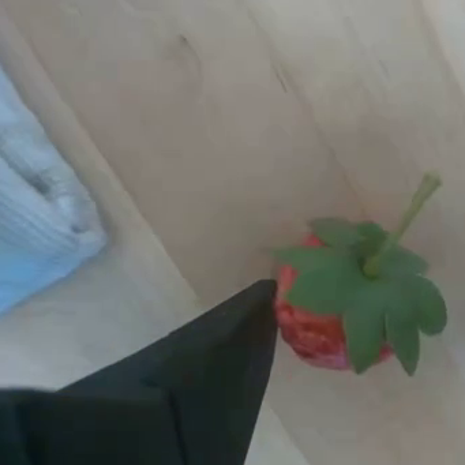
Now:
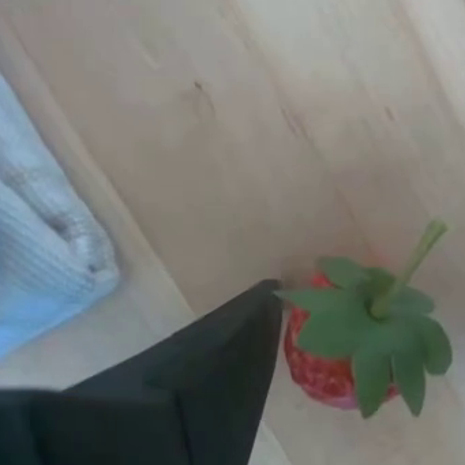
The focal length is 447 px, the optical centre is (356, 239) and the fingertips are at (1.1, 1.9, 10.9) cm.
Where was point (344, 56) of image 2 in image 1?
[339, 10]
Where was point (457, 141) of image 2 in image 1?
[457, 104]
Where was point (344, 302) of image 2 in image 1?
[335, 260]
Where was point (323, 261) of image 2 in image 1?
[315, 222]
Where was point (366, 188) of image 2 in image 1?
[361, 152]
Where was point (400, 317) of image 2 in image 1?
[393, 276]
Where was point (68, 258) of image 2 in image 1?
[50, 218]
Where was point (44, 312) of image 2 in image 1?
[26, 275]
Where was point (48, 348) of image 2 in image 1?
[35, 314]
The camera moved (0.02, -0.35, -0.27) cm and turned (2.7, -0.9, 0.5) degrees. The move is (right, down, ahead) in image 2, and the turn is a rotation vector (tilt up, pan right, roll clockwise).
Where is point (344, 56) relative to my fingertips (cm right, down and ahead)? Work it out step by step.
Match in image 1: (339, 10)
Lens distortion: small
Without the rotation = (339, 10) rotated by (-2.7, 0.9, -0.5) degrees = (344, 36)
Shift in y = 36 - 56 = -20 px
Pixels from centre = 36 - 239 = -203 px
Depth = (focal length × move down - pixels from centre × move ahead) / shift = (447 × (-0.35) - (-203) × (-0.27)) / (-20) = (-156.45 - 54.81) / (-20) = -211.26 / (-20) = 10.6 cm
Right of the camera = (x - centre x) × depth / focal length = (344 - 356) × 10.6 / 447 = -0.3 cm
Down from the camera = (y - centre y) × depth / focal length = (56 - 239) × 10.6 / 447 = -4.3 cm
From the fingertips = (right, down, depth) - fingertips = (-0.3, -4.3, 10.6) - (1.1, 1.9, 10.9) = (-1.4, -6.2, -0.3) cm
Between the fingers? no
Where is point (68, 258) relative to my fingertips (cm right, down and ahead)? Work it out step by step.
Match in image 1: (50, 218)
Lens distortion: small
Without the rotation = (50, 218) rotated by (-2.7, 0.9, -0.5) degrees = (60, 242)
Shift in y = 242 - 258 = -16 px
Pixels from centre = 242 - 239 = 3 px
Depth = (focal length × move down - pixels from centre × move ahead) / shift = (447 × (-0.35) - 3 × (-0.27)) / (-16) = (-156.45 - (-0.81)) / (-16) = -155.64 / (-16) = 9.7 cm
Right of the camera = (x - centre x) × depth / focal length = (68 - 356) × 9.7 / 447 = -6.2 cm
Down from the camera = (y - centre y) × depth / focal length = (258 - 239) × 9.7 / 447 = 0.4 cm
From the fingertips = (right, down, depth) - fingertips = (-6.2, 0.4, 9.7) - (1.1, 1.9, 10.9) = (-7.3, -1.5, -1.2) cm
Between the fingers? no
